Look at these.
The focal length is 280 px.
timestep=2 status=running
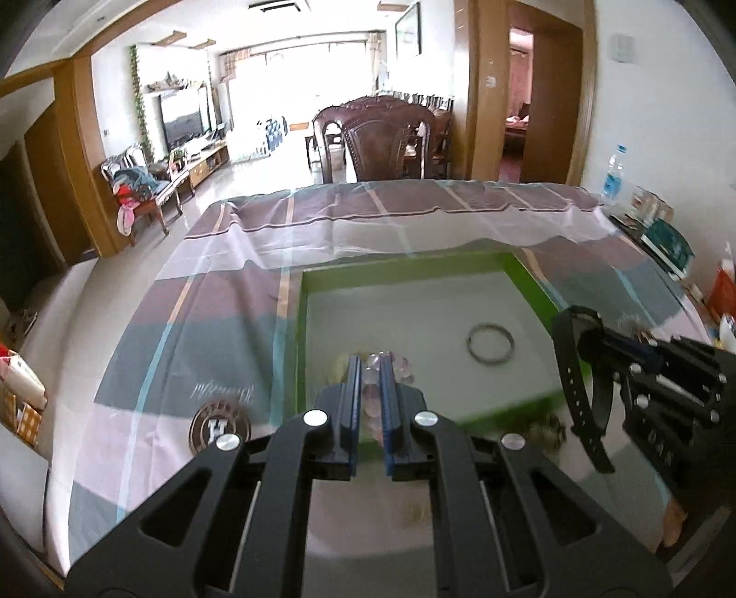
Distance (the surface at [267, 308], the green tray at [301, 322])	12.0 centimeters.
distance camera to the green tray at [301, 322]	28.5 centimeters.
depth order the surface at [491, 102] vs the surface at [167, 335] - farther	The surface at [491, 102].
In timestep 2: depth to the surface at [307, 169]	334.9 centimeters.
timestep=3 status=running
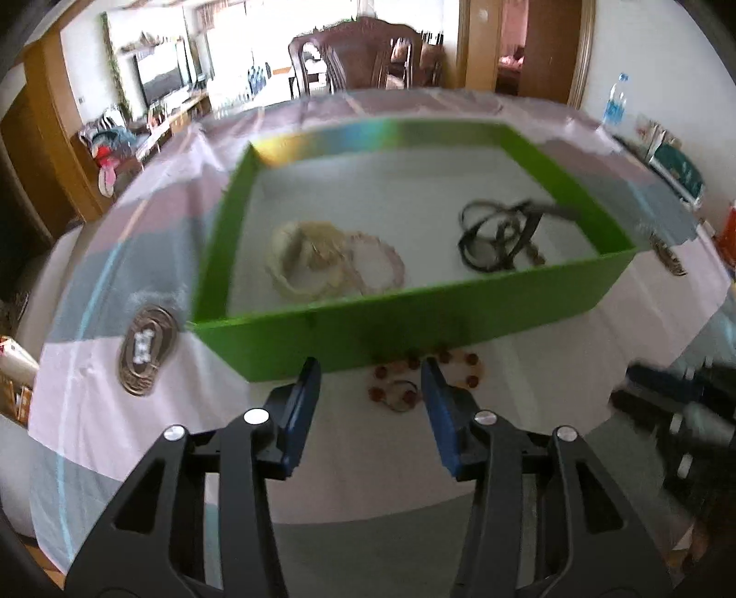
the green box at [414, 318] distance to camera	13.0 centimeters.
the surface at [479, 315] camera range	14.2 centimeters.
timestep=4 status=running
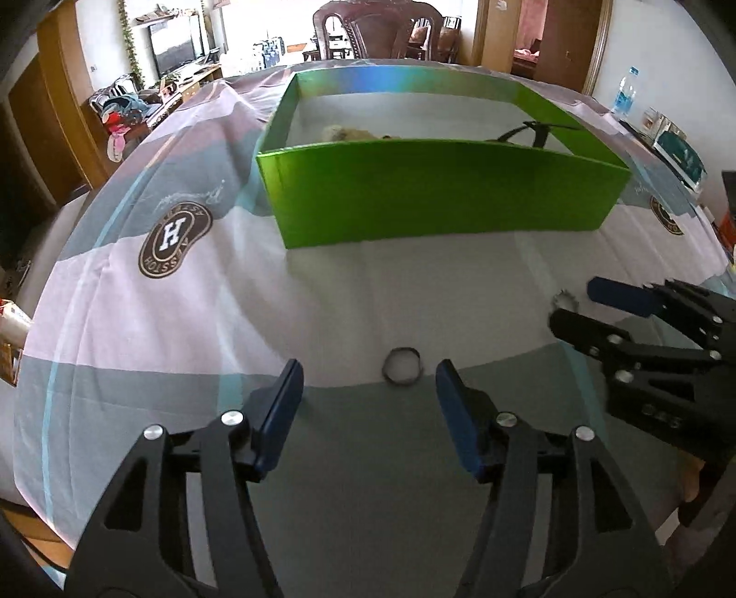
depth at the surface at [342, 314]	15.5 centimeters.
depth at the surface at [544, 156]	13.2 centimeters.
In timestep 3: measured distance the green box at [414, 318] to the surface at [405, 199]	17.3 centimeters.
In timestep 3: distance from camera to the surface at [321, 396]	16.1 centimeters.
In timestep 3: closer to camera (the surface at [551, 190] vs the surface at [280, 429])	The surface at [280, 429].
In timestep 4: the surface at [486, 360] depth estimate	14.0 centimeters.
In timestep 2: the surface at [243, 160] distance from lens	410.4 centimeters.
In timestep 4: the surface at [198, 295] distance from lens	16.1 centimeters.
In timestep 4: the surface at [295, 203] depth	14.9 centimeters.
